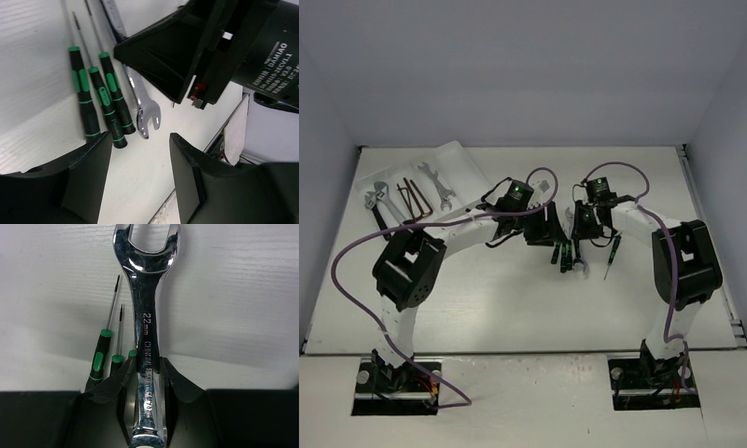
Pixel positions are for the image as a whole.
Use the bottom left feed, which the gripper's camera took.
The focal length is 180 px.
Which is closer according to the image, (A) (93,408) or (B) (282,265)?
(A) (93,408)

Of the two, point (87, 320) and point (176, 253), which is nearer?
point (176, 253)

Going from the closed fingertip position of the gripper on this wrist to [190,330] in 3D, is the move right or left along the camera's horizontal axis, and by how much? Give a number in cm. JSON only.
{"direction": "right", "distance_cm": 3.3}

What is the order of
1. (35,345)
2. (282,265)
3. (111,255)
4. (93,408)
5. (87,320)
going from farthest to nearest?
(35,345), (87,320), (111,255), (282,265), (93,408)

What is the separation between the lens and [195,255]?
0.124 meters

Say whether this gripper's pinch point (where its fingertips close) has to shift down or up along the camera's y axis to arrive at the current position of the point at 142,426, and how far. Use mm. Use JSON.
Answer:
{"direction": "down", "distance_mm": 59}

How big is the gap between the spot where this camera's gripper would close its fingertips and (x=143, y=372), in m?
0.010

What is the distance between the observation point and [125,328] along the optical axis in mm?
160

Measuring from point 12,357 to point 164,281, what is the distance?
0.203m

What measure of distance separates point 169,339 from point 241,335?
0.054 m

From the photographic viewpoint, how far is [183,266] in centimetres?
12.9

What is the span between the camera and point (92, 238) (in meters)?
0.138

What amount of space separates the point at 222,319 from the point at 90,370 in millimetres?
136

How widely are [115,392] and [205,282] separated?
97mm

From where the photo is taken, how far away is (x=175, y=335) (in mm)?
150

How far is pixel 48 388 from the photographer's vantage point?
220 millimetres

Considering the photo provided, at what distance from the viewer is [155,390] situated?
5.95 inches

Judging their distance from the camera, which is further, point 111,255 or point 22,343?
point 22,343

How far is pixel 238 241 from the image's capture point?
115 mm

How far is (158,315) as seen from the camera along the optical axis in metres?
0.132

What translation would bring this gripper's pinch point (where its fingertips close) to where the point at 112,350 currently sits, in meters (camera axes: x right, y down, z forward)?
(-0.033, -0.007, 0.024)

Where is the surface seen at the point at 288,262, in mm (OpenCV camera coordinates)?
(86, -45, 112)

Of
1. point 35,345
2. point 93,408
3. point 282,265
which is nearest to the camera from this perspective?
point 93,408

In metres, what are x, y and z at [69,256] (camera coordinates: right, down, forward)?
(-0.064, -0.064, 0.148)

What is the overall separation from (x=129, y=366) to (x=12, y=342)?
16.7cm

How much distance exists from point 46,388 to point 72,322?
0.103 metres

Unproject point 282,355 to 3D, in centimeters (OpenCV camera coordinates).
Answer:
(9.9, 1.5, 13.4)
